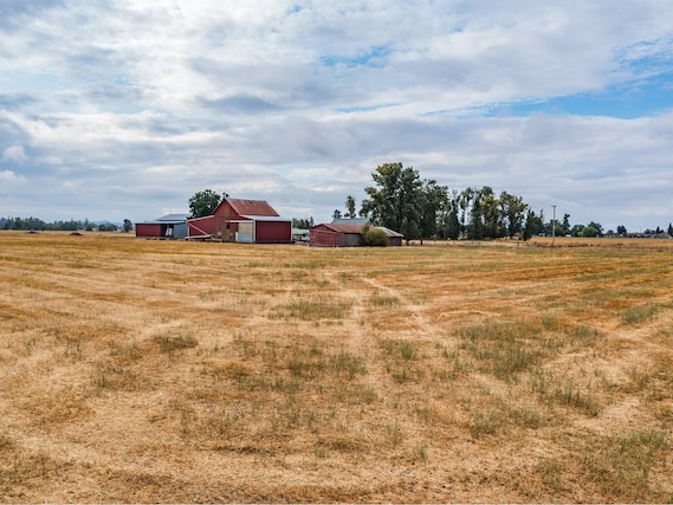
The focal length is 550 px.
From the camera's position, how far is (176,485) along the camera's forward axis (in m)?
7.83

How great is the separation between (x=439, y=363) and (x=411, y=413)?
12.8ft

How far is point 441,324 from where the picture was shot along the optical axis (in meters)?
19.8

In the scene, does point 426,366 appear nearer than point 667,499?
No

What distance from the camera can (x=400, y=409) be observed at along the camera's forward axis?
11.1 metres

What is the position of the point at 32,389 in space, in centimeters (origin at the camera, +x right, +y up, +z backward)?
(-660, -298, -1172)

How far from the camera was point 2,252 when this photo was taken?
1793 inches

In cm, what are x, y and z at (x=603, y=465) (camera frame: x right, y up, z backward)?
(425, -339, -879)

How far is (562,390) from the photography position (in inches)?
491

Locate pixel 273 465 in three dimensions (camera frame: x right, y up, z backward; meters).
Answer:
(-0.98, -3.33, -8.54)

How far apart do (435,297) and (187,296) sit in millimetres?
11629

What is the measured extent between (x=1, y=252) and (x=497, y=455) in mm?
47881

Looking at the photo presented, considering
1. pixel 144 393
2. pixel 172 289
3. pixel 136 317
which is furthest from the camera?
pixel 172 289

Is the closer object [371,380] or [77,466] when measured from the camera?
[77,466]

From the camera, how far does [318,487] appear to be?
790 centimetres

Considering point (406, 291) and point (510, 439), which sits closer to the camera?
point (510, 439)

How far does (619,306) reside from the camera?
78.5 ft

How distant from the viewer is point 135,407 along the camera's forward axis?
10.9 m

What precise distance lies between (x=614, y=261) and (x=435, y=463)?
4512 cm

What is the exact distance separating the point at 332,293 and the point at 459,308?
6394mm

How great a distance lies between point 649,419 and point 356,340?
27.3 ft

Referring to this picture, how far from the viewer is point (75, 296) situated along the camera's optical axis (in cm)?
2381

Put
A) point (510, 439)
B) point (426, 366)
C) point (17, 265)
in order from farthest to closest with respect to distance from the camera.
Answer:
1. point (17, 265)
2. point (426, 366)
3. point (510, 439)
